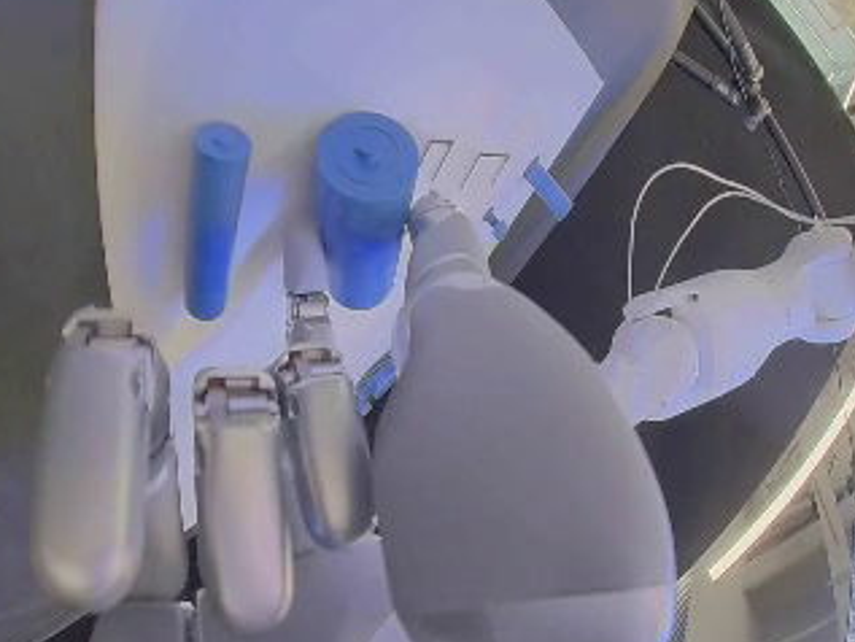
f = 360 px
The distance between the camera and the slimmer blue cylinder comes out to 8.2 cm.
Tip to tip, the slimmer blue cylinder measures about 4.9 cm.
